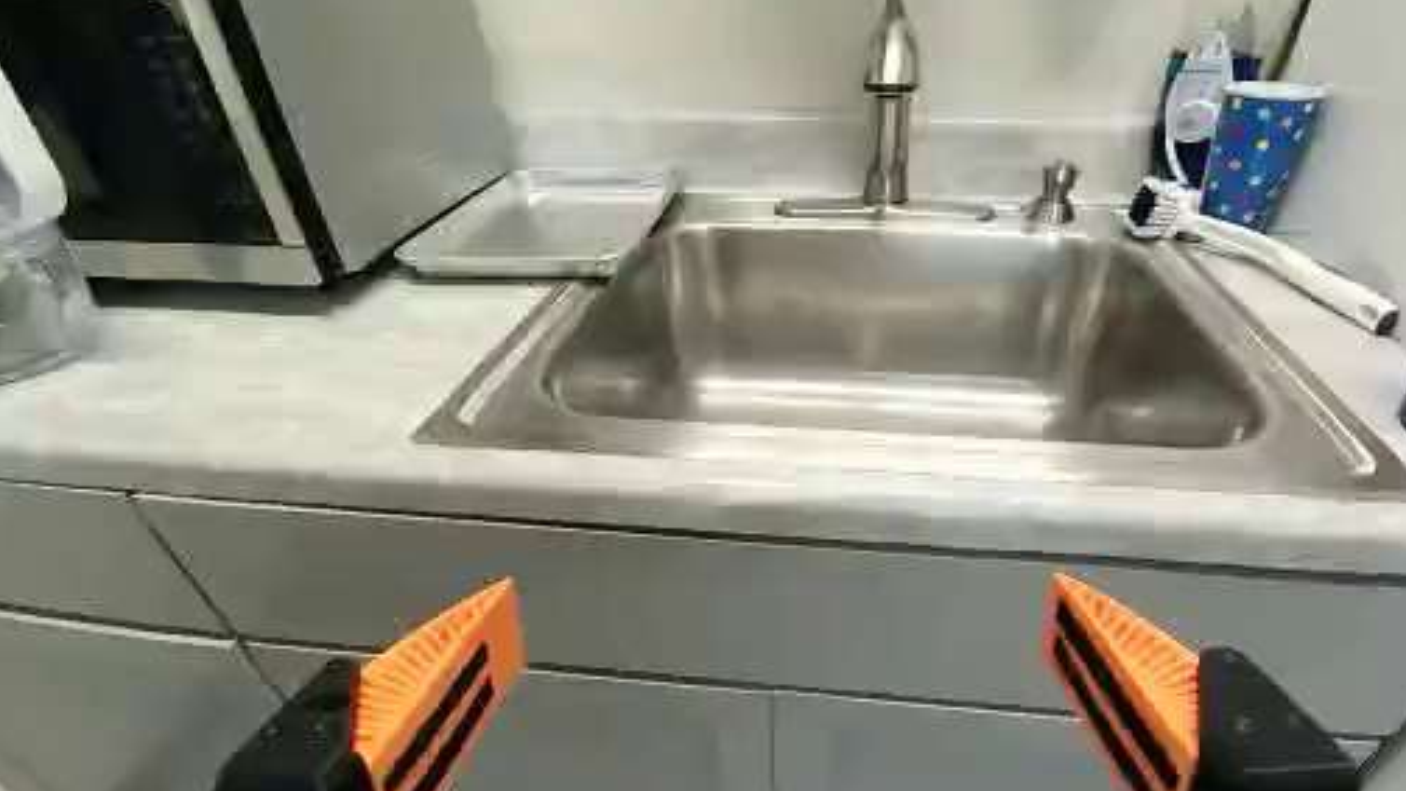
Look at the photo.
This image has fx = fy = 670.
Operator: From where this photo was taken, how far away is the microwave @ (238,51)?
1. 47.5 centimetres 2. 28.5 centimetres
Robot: 1. 47.5 centimetres
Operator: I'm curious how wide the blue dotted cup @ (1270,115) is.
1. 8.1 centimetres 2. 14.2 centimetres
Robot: 1. 8.1 centimetres
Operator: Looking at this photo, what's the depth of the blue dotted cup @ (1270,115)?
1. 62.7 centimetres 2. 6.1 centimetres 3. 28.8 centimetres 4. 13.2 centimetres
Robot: 1. 62.7 centimetres
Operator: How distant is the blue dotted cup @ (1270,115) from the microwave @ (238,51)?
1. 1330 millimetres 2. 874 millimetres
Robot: 2. 874 millimetres
